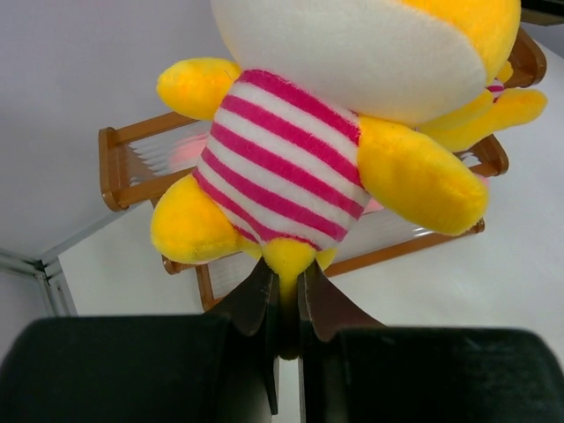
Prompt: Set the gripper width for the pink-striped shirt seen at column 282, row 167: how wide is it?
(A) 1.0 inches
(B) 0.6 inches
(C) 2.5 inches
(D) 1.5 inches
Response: (C) 2.5 inches

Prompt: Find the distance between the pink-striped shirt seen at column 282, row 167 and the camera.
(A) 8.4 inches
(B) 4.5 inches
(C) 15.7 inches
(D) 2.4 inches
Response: (B) 4.5 inches

